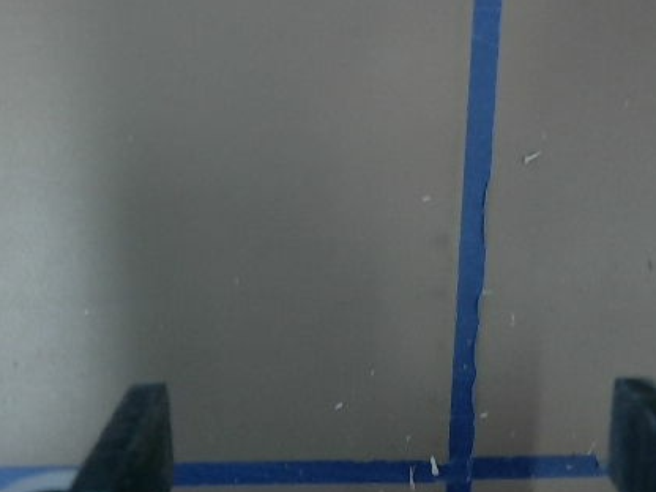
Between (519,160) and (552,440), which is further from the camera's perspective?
(552,440)

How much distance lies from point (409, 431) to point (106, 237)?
13.4cm

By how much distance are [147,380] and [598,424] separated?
17.3 centimetres

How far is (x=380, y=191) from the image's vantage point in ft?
0.864

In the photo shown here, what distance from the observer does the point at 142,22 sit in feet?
0.809

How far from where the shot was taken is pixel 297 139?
10.15 inches

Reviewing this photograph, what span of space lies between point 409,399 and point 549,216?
0.283ft

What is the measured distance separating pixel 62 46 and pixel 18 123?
0.031 m

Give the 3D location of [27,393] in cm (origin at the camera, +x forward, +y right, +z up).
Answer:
(27.6, -11.1, -5.4)

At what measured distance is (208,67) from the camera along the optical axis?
251 millimetres

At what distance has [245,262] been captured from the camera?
268 millimetres

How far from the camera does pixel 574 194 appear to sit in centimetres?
26.6

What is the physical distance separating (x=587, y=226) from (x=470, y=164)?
0.163 feet

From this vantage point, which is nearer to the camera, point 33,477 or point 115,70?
point 115,70

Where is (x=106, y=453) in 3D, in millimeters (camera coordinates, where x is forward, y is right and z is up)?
(118, -35, -33)

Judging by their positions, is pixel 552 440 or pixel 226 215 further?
pixel 552 440

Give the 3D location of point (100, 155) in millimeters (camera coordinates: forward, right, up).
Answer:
(257, -79, 32)

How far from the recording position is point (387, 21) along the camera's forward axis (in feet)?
0.817

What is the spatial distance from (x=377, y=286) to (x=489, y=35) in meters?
0.097

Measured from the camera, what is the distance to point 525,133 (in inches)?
10.24

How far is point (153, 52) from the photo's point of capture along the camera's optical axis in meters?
0.249
